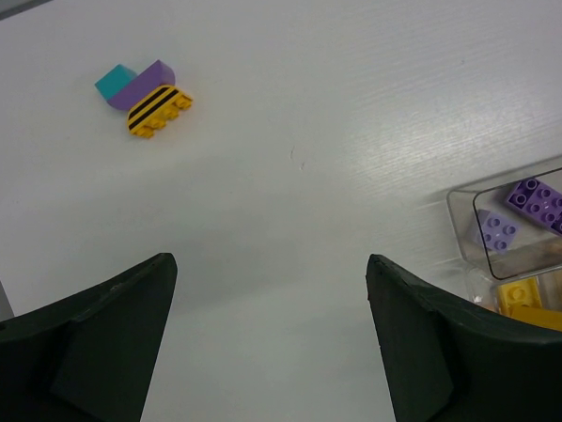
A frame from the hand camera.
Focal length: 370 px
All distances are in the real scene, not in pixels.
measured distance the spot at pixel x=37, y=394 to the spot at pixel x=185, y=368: 363 mm
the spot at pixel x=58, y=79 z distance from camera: 373 mm
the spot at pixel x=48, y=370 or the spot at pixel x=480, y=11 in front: the spot at pixel x=48, y=370
